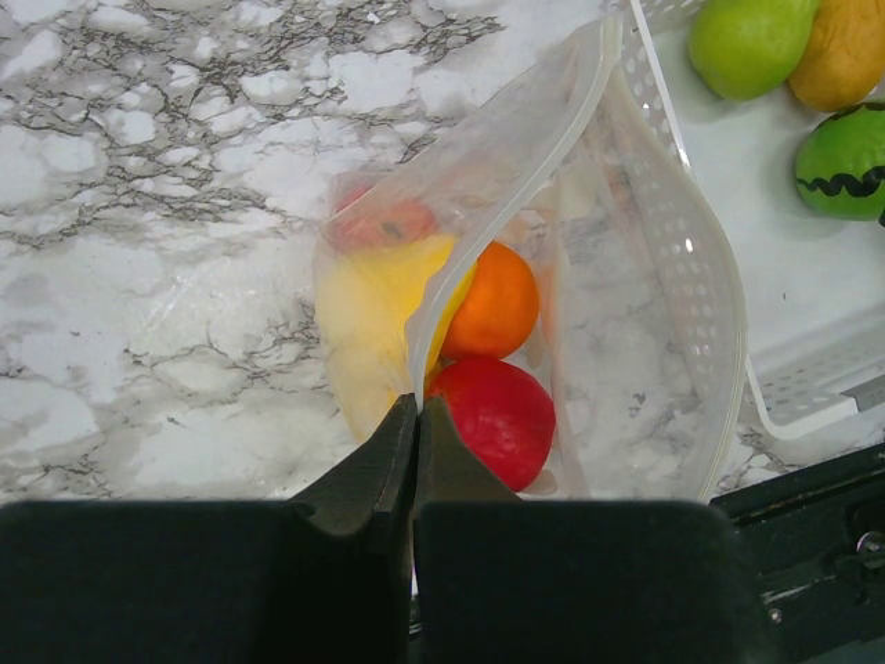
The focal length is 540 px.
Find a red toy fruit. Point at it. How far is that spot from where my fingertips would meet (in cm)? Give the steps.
Where the fingertips would meet: pixel (422, 407), depth ≈ 14.9 cm
Red toy fruit: pixel (499, 407), depth ≈ 27.8 cm
Ahead = object depth - fingertip depth = 27.8 - 14.9 = 12.9 cm
Right of the fingertips ≈ 3.4 cm
Down from the fingertips ≈ 1.6 cm
Straight-line distance = sqrt(ahead^2 + right^2 + down^2) = sqrt(12.9^2 + 3.4^2 + 1.6^2) = 13.4 cm
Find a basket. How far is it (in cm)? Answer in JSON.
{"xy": [812, 273], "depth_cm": 41.9}
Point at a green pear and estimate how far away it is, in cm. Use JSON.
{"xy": [748, 44], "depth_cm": 33.7}
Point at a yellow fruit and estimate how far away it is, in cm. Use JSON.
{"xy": [840, 68], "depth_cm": 35.8}
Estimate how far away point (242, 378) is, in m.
0.366
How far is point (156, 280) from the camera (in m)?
0.356
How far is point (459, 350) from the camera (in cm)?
31.2
